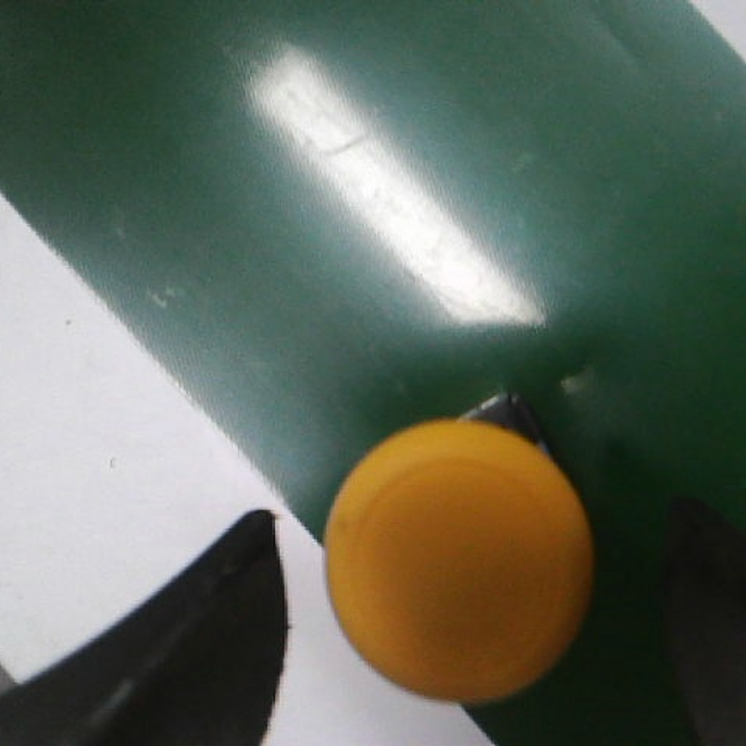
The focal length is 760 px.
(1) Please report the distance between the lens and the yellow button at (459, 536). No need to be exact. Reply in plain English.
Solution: The yellow button at (459, 536) is at a depth of 0.11 meters.
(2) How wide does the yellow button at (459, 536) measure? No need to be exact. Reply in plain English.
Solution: To grasp the yellow button at (459, 536), the gripper must open about 0.04 meters.
